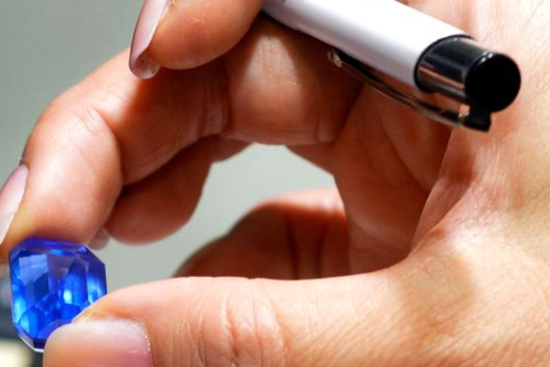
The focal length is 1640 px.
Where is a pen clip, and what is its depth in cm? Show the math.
Location: (408, 99)
Opposite edges: (327, 57), (488, 130)
Size in the image = sqrt((488 - 327)^2 + (130 - 57)^2) = 177 px
Actual size: about 2.3 cm
Depth = focal length * actual size / size in the image = 1640 * 2.3 / 177 = 21.3 cm
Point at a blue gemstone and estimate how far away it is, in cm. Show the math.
Location: (52, 286)
Opposite edges: (19, 337), (80, 244)
Size in the image = sqrt((80 - 19)^2 + (337 - 244)^2) = 111 px
Actual size: about 1.6 cm
Depth = focal length * actual size / size in the image = 1640 * 1.6 / 111 = 23.6 cm
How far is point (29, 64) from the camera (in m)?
0.42
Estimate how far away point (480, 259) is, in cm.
20.7
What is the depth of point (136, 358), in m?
0.22
